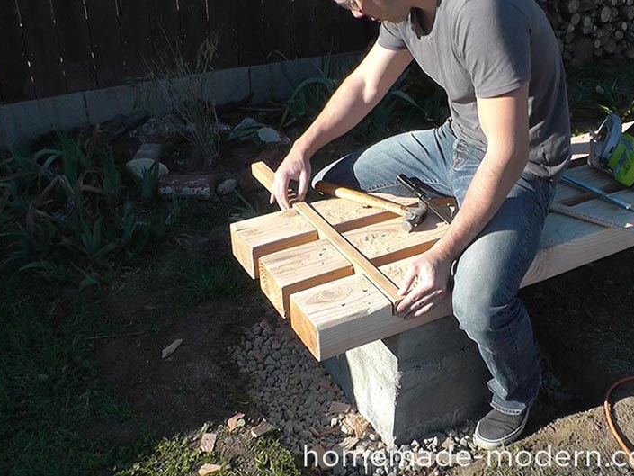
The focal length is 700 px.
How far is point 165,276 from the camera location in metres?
3.31

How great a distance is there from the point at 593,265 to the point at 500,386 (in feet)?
3.61

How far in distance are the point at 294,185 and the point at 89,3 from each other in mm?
2403

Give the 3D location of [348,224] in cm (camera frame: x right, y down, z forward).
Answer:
(11, -5, 248)

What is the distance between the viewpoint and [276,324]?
306 cm

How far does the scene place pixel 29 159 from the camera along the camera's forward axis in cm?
369

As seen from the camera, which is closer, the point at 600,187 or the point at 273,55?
the point at 600,187

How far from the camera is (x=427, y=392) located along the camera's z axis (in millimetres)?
2438

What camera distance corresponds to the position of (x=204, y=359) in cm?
285

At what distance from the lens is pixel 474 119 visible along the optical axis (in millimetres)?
2319

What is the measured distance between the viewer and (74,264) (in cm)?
329

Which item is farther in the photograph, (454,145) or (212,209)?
(212,209)

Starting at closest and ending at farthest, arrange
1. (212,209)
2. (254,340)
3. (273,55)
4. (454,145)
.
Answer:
(454,145), (254,340), (212,209), (273,55)

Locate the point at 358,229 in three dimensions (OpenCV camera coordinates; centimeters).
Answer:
(14, -3, 245)

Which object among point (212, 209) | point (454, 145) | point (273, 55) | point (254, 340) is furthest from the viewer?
point (273, 55)

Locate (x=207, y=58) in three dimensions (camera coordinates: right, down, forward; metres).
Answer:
(-0.73, -1.20, 4.68)

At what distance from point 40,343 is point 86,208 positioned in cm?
79

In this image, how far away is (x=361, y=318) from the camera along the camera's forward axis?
2.01m

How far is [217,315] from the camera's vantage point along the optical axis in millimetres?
3092

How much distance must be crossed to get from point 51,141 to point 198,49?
1137 millimetres

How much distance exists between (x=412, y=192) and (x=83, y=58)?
9.01 ft

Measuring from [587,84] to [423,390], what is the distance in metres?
3.87
